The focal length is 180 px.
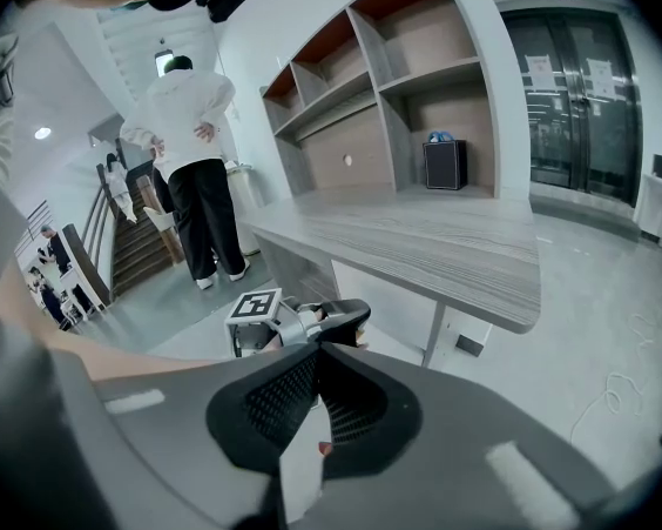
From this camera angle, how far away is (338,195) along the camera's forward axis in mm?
577

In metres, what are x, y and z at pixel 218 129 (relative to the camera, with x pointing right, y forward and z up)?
(-0.684, 0.809, 0.833)

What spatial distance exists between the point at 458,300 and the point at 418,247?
89mm

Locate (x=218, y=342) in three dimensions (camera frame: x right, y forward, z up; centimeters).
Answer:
(-52.3, 71.1, -36.9)

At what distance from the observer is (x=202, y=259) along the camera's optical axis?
104.5cm

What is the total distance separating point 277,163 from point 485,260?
134.5 centimetres

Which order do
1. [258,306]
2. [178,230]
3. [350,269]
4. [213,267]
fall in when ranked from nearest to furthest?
[258,306] < [350,269] < [178,230] < [213,267]

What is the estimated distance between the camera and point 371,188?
55.6 cm

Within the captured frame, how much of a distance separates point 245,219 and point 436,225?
0.678m

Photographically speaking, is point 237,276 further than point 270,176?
No

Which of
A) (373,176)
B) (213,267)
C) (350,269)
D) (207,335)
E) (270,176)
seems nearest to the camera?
(350,269)

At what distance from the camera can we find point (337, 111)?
54.1 cm

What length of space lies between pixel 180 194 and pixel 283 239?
0.984 metres

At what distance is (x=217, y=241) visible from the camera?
3.332ft

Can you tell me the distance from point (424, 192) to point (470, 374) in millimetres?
747

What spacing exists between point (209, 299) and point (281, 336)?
1154 mm

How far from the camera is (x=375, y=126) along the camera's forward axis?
19.60 inches

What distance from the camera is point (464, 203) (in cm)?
27.5

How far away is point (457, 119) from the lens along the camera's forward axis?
31.5 centimetres

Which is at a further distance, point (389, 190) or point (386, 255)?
point (389, 190)

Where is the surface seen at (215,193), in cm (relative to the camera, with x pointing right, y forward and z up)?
(-70.0, 90.9, 43.4)

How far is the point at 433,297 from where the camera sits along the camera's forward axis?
137mm
